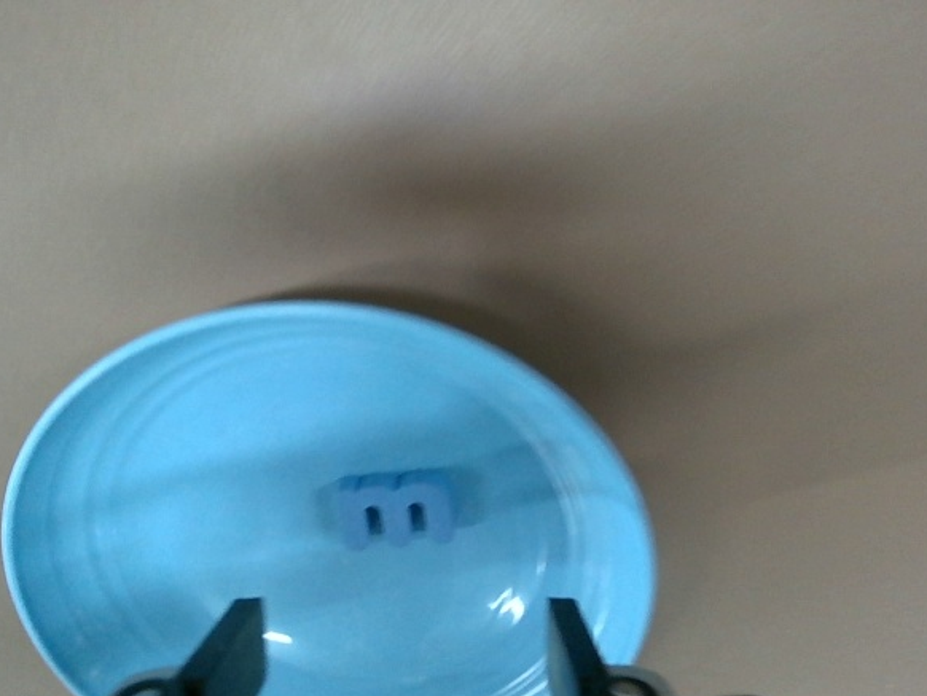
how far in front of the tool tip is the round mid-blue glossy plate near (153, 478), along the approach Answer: Approximately 2.9 cm.
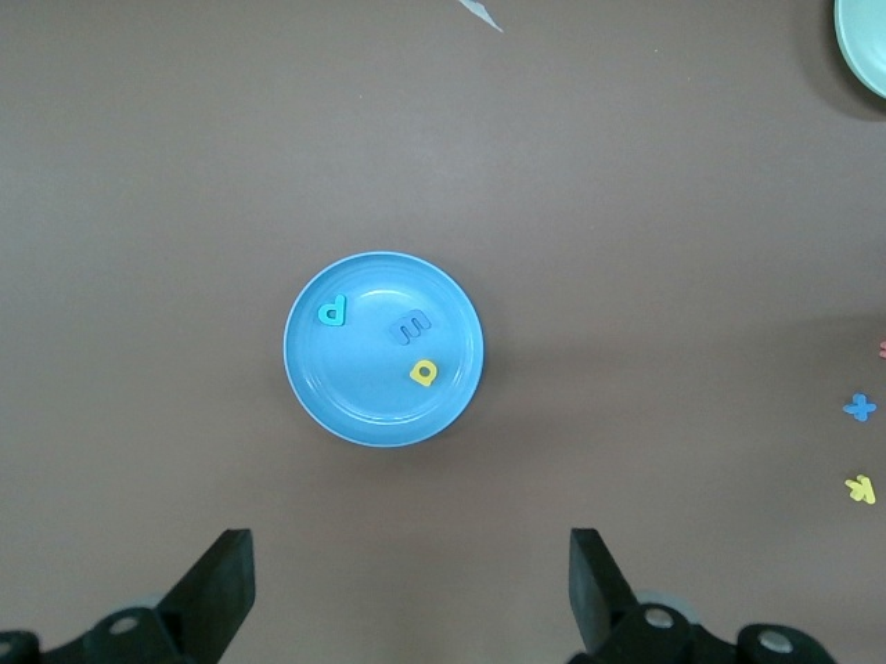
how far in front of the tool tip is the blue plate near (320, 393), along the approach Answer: Approximately 38.5 cm.
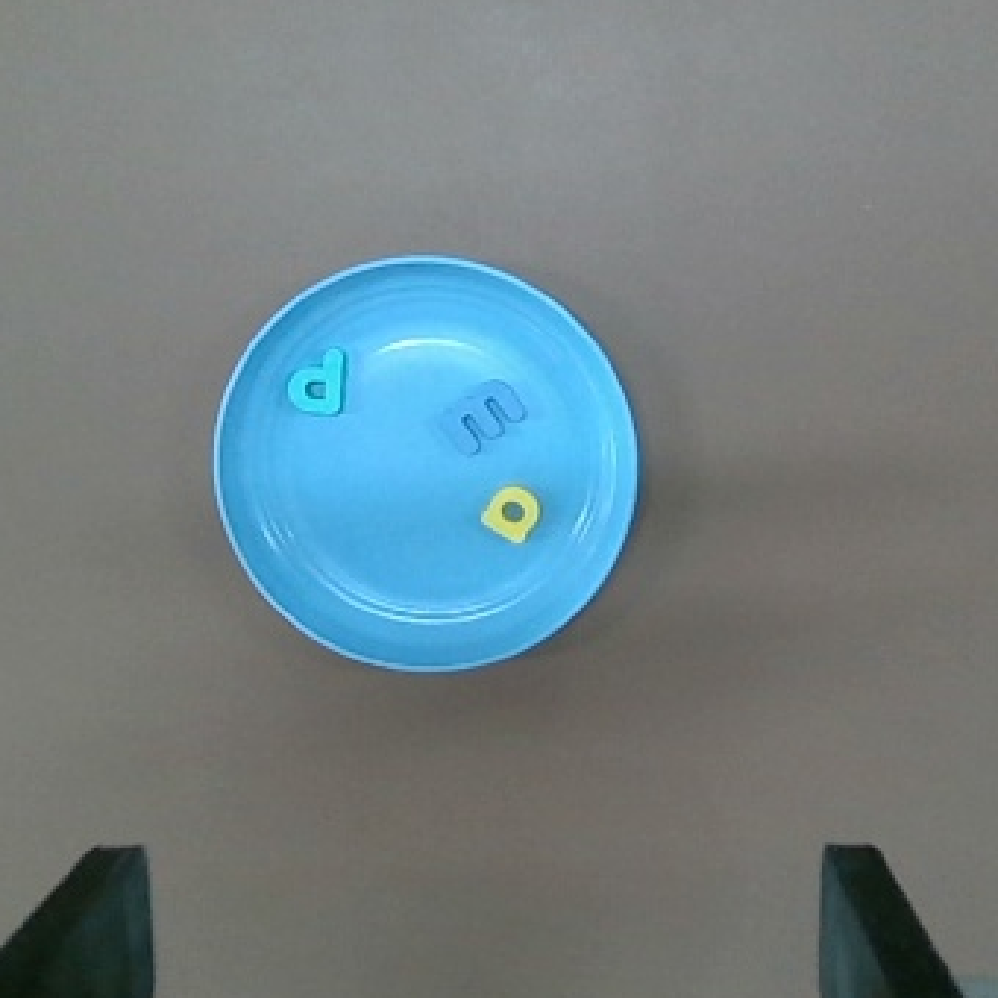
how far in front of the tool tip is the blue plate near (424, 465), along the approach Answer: Approximately 38.9 cm.
